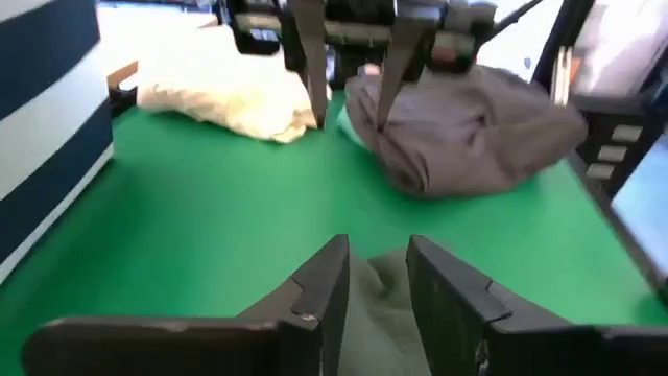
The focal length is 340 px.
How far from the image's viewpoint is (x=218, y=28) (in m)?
0.577

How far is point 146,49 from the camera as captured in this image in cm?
54.7

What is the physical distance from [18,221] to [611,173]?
0.922 meters

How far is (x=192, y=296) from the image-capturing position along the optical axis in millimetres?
303

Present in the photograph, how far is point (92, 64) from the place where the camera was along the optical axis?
353mm

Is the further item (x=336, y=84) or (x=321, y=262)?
(x=336, y=84)

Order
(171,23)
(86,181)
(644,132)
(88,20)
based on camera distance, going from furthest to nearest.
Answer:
(171,23) → (644,132) → (86,181) → (88,20)

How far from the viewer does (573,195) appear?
1.423ft

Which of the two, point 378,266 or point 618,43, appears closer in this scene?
point 378,266

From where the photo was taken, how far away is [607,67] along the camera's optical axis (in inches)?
108.84

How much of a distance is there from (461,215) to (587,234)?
14.0 cm

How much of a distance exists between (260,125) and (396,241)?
274mm

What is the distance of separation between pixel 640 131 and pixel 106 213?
85.8cm

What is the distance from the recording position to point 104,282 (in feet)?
1.019

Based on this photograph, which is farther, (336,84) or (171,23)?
(171,23)

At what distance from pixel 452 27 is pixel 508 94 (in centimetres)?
27.0

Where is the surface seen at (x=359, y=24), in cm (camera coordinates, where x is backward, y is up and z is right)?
(-23.5, 11.7, 1.6)

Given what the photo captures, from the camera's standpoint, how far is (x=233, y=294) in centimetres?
30.7

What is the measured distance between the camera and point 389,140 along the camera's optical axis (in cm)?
41.9

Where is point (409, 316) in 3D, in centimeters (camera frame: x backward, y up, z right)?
(-22.3, -8.3, 4.8)

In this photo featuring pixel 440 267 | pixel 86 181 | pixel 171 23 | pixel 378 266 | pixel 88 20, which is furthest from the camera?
pixel 171 23

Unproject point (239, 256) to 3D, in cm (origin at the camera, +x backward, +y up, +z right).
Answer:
(-34.0, -6.5, -9.8)

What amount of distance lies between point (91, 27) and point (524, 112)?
0.503 m
